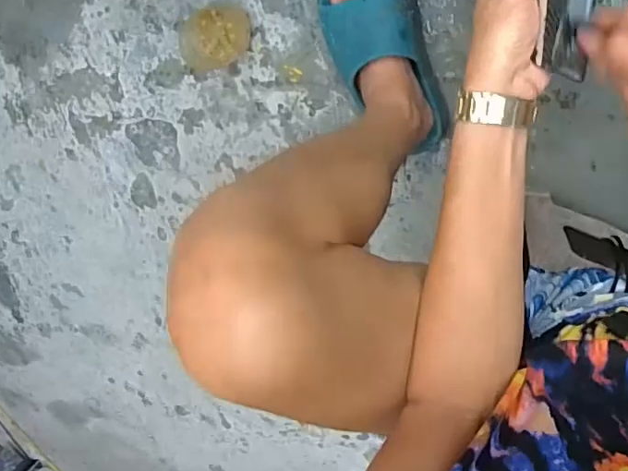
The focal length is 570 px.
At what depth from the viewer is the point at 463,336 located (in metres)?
0.362

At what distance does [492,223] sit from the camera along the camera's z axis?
0.360 m

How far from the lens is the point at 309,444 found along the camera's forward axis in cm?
106.1

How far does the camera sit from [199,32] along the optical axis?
27.01 inches

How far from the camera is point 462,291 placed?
366mm

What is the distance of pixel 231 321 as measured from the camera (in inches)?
11.34
